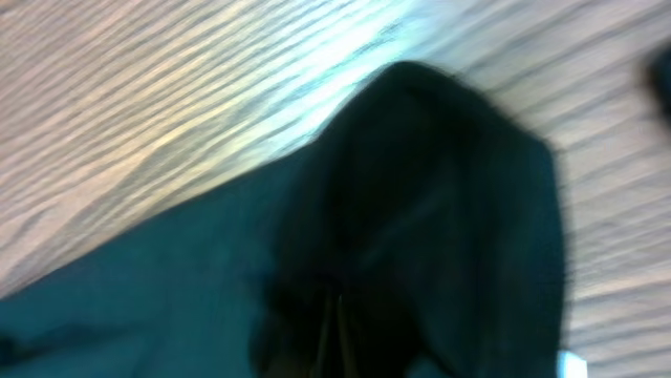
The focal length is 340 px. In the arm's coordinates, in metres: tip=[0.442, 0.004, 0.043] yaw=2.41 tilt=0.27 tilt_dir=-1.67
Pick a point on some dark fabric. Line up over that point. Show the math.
Dark fabric: pixel (402, 219)
Going straight down, the gripper lands at: (351, 248)
Error right in the image ≈ 0.020 m
Error up in the image ≈ 0.012 m
Image right, in the arm's axes = (cos(yaw), sin(yaw)) = (cos(2.41), sin(2.41)) = (-0.744, 0.668)
Image up, in the arm's axes = (-sin(yaw), cos(yaw)) = (-0.668, -0.744)
Move = error right × image right + error up × image up = 0.020 × (-0.744, 0.668) + 0.012 × (-0.668, -0.744) = (-0.023, 0.004) m
New position = tip + move = (0.442, 0.004) + (-0.023, 0.004) = (0.419, 0.008) m
Distance to move = √((-0.023)² + 0.004²) = 0.023 m
Lined up before moving (within 0.02 m)? 0.023 ≥ 0.02, so no
